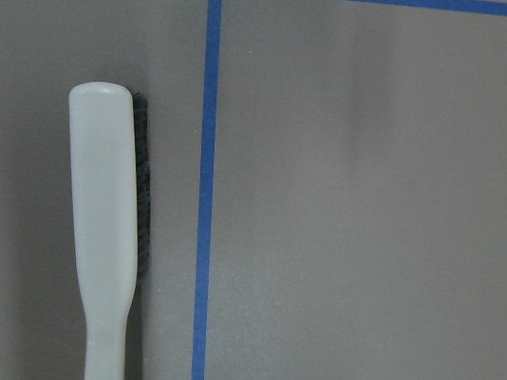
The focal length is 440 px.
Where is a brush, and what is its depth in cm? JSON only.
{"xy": [108, 145], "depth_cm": 28.3}
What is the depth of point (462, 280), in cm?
35.6
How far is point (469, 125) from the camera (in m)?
0.343
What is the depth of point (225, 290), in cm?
33.9
